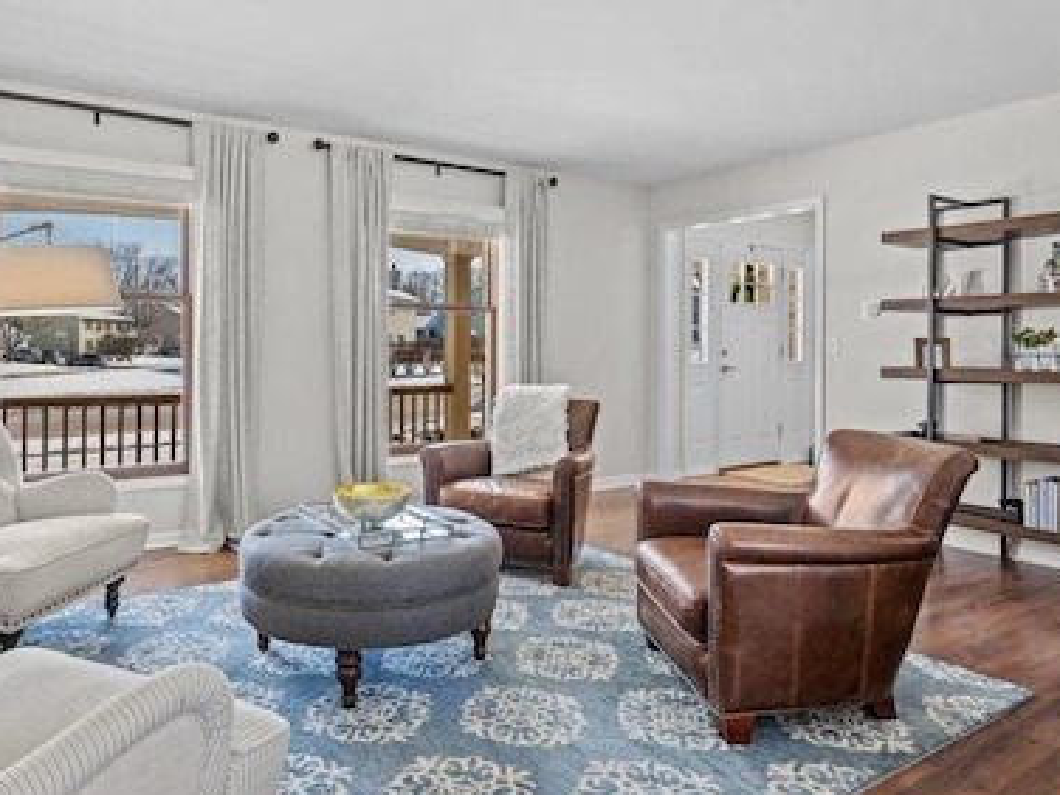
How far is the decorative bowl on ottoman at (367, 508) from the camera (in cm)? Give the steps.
Edge pixels: (333, 501), (407, 501)
Real size ≈ 26.7 cm
Size in pixels = 407 - 333 = 74 px
Focal length ≈ 840 px
Depth = focal length × real size / size in pixels = 840 × 26.7 / 74 = 303.1 cm
